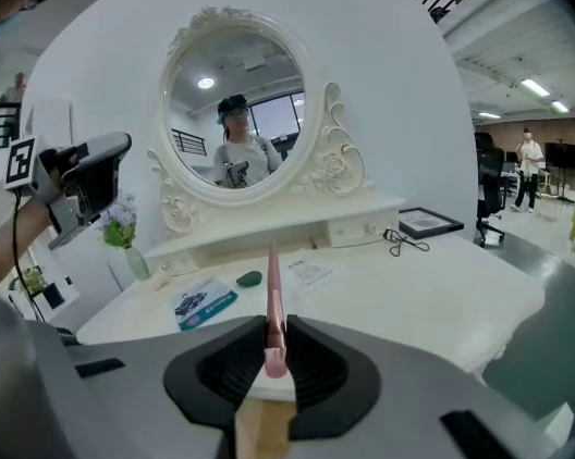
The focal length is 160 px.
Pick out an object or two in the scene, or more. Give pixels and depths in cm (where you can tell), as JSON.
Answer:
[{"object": "thin pink makeup pencil", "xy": [271, 282]}, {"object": "clear packet", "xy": [308, 272]}, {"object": "blue packet", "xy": [202, 300], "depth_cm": 28.4}, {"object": "open wooden drawer", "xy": [257, 439]}]

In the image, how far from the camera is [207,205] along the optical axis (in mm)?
487

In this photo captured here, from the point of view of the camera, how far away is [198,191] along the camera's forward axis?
473 mm

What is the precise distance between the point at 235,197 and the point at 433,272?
1.634 feet

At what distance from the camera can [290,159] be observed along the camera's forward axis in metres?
0.437

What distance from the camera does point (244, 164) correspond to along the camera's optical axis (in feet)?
2.575

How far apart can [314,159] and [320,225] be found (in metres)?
0.187

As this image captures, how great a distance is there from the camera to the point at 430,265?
0.233 m

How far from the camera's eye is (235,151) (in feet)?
3.141

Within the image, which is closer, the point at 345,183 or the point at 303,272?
the point at 303,272

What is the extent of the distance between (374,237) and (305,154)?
275mm

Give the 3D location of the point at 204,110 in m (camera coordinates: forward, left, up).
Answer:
(3.336, 2.040, 3.001)

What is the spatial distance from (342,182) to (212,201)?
386 mm

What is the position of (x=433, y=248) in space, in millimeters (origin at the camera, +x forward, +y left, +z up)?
(273, -301, -36)

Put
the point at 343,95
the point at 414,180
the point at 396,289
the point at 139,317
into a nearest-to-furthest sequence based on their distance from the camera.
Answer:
the point at 396,289, the point at 139,317, the point at 343,95, the point at 414,180

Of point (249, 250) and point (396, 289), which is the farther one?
point (249, 250)

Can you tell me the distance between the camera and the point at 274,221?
1.335 feet

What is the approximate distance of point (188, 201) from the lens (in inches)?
19.27
